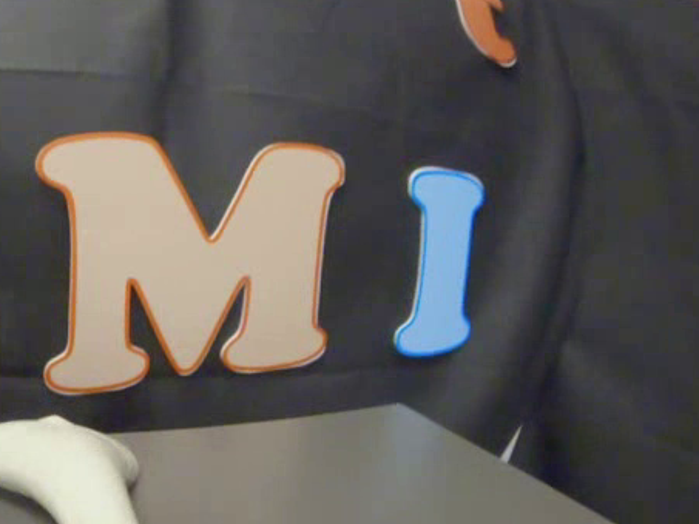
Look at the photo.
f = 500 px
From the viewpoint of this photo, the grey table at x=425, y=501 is 39.8 cm away.
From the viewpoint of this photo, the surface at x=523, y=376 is 89.8 cm away.
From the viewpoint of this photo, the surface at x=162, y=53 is 49.1 cm away.
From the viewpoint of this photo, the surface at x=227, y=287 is 55.3 cm away.
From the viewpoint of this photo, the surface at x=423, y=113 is 69.6 cm away.
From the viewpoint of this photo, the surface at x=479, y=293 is 79.1 cm away.
